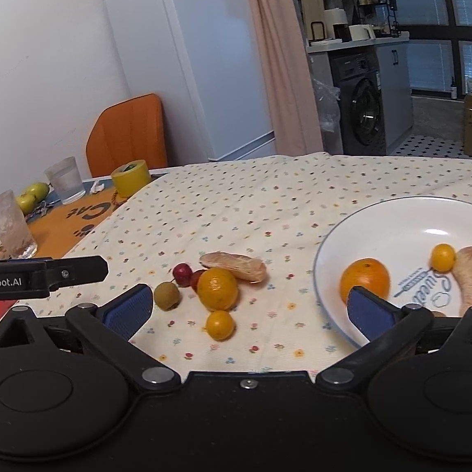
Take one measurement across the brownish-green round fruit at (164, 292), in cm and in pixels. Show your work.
True size ≈ 2.7 cm
Edges: (160, 283), (172, 307)
Size in the image = √((172 - 160)² + (307 - 283)²) = 27 px
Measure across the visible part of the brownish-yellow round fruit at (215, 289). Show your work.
True size ≈ 3.8 cm
Edges: (196, 289), (238, 289)
Size in the image = 238 - 196 = 42 px
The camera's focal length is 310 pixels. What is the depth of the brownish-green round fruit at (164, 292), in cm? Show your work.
Distance from the camera = focal length · true size / size in the image = 310 · 2.7 / 27 = 31.0 cm
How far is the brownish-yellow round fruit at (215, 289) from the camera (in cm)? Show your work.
Distance from the camera = focal length · true size / size in the image = 310 · 3.8 / 42 = 28.0 cm
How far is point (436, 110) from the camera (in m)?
2.177
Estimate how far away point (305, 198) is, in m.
0.416
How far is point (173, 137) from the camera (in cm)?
119.6
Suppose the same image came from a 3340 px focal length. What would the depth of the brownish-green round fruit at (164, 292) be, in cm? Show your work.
Distance from the camera = focal length · true size / size in the image = 3340 · 2.7 / 27 = 334.0 cm
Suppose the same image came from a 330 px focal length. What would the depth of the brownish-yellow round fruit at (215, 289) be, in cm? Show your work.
Distance from the camera = focal length · true size / size in the image = 330 · 3.8 / 42 = 29.9 cm
